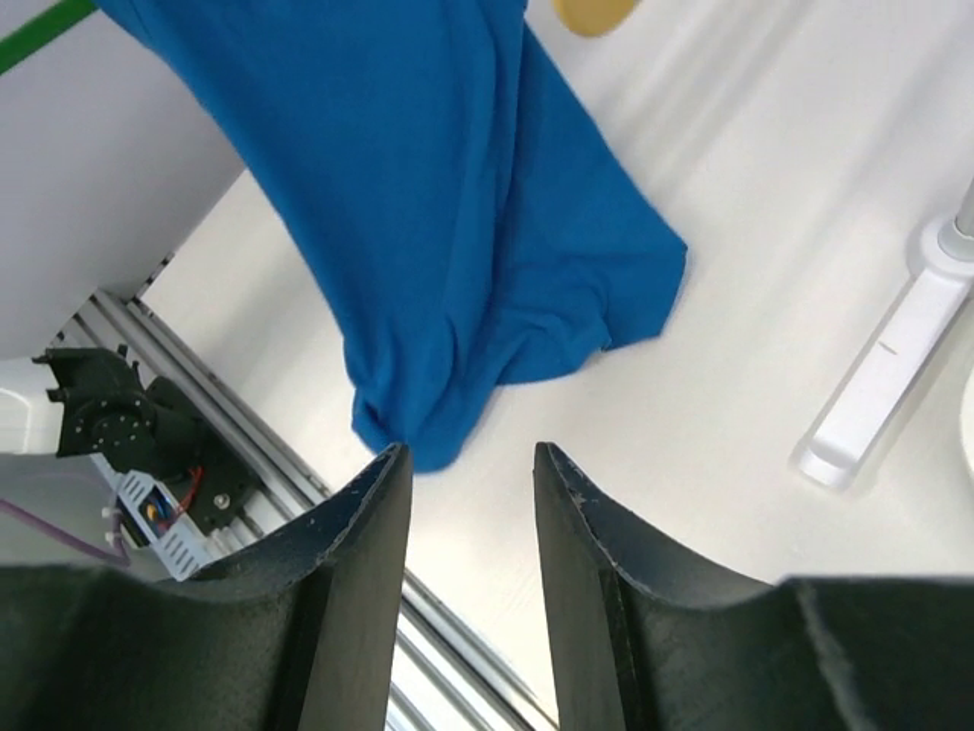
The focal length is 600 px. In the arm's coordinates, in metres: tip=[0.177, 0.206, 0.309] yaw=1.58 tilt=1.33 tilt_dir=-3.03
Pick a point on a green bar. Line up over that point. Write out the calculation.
Green bar: at (46, 29)
Where the gripper would land: (631, 575)
Offset right in the picture ≈ -0.255 m
Offset up in the picture ≈ 0.266 m
Picture right, in the arm's axes = (cos(yaw), sin(yaw)) = (cos(1.58), sin(1.58)) = (-0.009, 1.000)
Picture up, in the arm's axes = (-sin(yaw), cos(yaw)) = (-1.000, -0.009)
Move = offset right * picture right + offset up * picture up = -0.255 * (-0.009, 1.000) + 0.266 * (-1.000, -0.009) = (-0.264, -0.257) m
Goal = tip + move = (0.177, 0.206) + (-0.264, -0.257) = (-0.087, -0.051) m
Length of the move = sqrt((-0.264)^2 + (-0.257)^2) = 0.368 m
Lined up before the move (within 0.02 m)? 0.368 >= 0.02, so no
